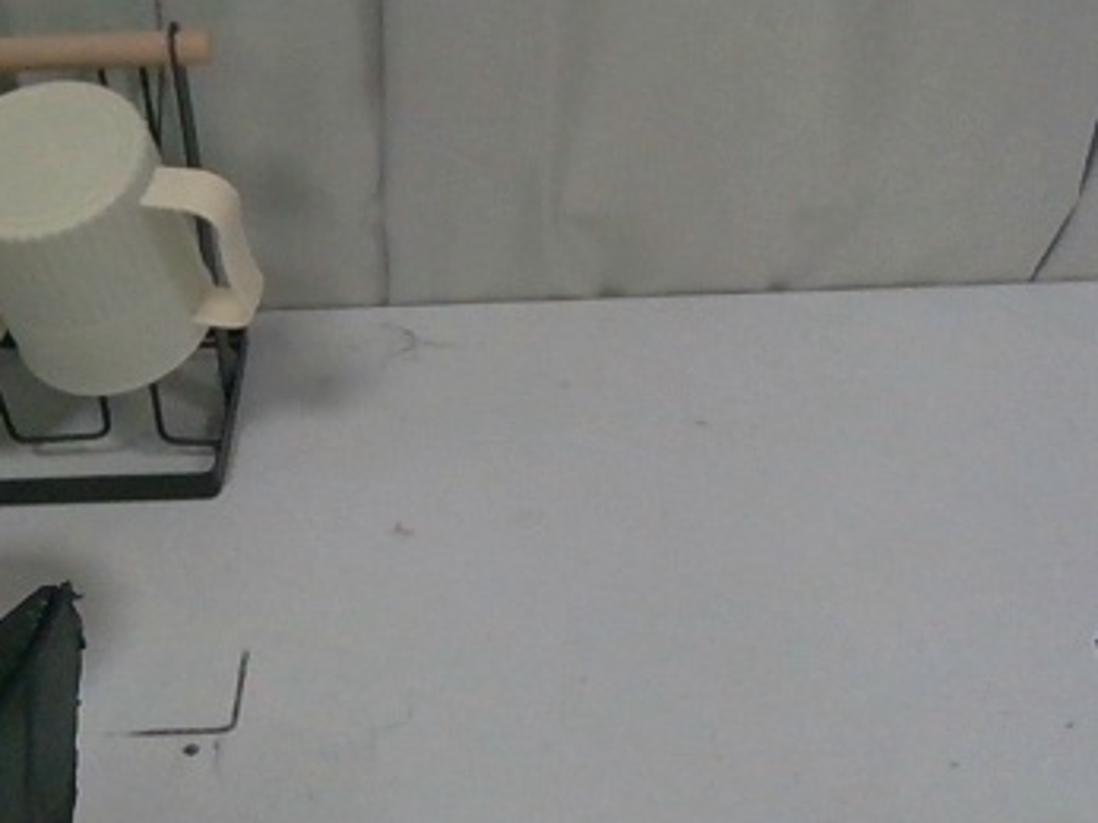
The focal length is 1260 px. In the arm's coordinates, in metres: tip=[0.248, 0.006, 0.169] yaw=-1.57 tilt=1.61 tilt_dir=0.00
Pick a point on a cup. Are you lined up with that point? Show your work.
Cup: pixel (71, 216)
Spot straight below the gripper: below the image
Error right in the image ≈ -0.135 m
Error up in the image ≈ 0.310 m
Image right, in the arm's axes = (cos(yaw), sin(yaw)) = (cos(-1.57), sin(-1.57)) = (0.001, -1.000)
Image up, in the arm's axes = (-sin(yaw), cos(yaw)) = (1.000, 0.001)
Move = error right · image right + error up · image up = -0.135 · (0.001, -1.000) + 0.310 · (1.000, 0.001) = (0.310, 0.135) m
New position = tip + move = (0.248, 0.006) + (0.310, 0.135) = (0.558, 0.141) m
Distance to move = √(0.310² + 0.135²) = 0.338 m
Lined up (within 0.02 m)? 0.338 ≥ 0.02, so no
